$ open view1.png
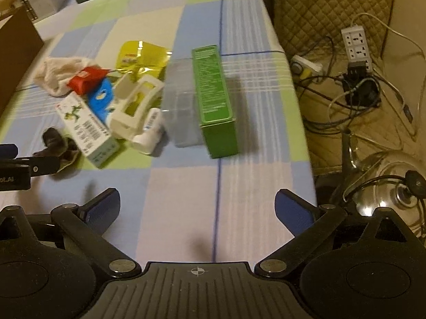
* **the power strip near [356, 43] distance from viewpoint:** 63.8 centimeters
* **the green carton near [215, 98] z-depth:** 23.8 centimeters
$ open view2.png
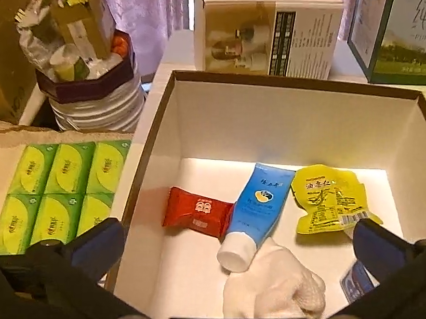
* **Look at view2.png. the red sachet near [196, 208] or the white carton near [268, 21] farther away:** The white carton
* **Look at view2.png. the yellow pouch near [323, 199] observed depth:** 34.2 centimeters
